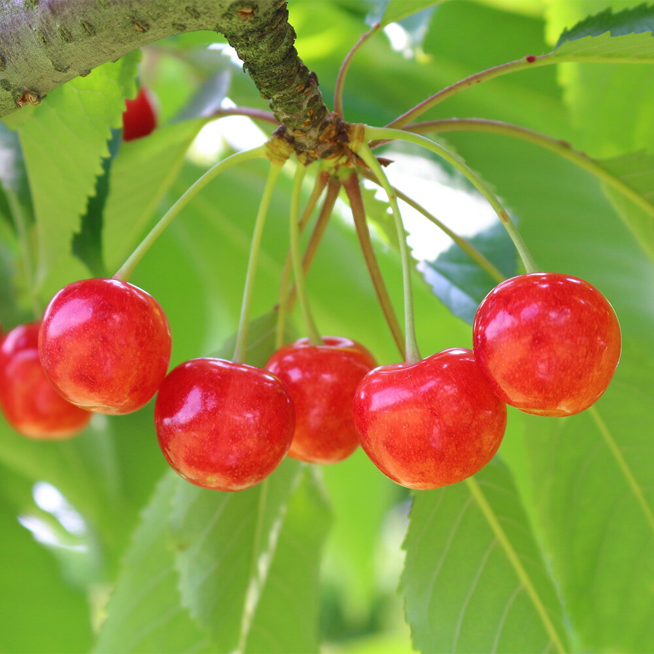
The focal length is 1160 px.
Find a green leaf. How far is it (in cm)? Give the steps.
Location: (70, 161)
Endpoints: (38, 286), (95, 68)
Apparent span = sqrt((95 - 38)**2 + (286 - 68)**2) = 225 px
Real span ~ 4.1 cm
Depth = focal length * real span / apparent span = 1160 * 4.1 / 225 = 21.1 cm
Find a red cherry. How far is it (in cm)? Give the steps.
Location: (430, 420)
Endpoints: (355, 421), (505, 417)
Apparent span = sqrt((505 - 355)**2 + (421 - 417)**2) = 150 px
Real span ~ 2.2 cm
Depth = focal length * real span / apparent span = 1160 * 2.2 / 150 = 17.0 cm
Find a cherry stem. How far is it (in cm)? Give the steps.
Location: (403, 252)
Endpoints: (366, 127), (419, 358)
Apparent span = sqrt((419 - 366)**2 + (358 - 127)**2) = 237 px
Real span ~ 3.7 cm
Depth = focal length * real span / apparent span = 1160 * 3.7 / 237 = 18.1 cm
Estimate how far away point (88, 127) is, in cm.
20.6
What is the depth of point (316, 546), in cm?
27.3
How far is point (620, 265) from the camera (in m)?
0.282
